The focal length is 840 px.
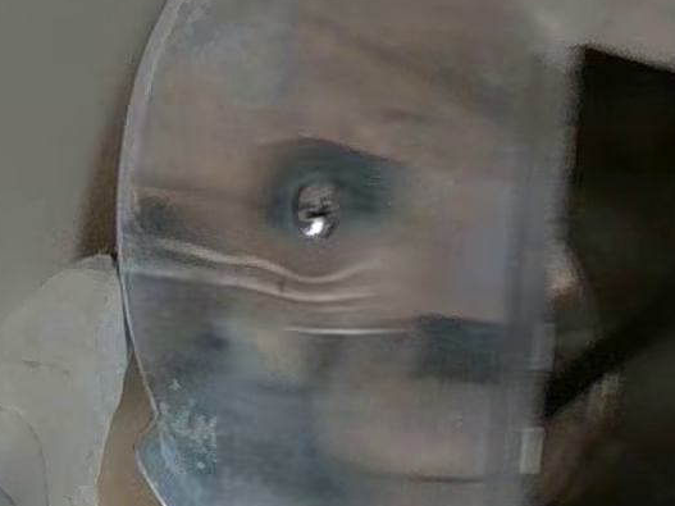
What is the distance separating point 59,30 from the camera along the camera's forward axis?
0.656 ft

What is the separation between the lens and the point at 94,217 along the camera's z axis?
194mm

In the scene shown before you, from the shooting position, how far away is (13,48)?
0.649 ft

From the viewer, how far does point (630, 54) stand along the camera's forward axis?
229mm
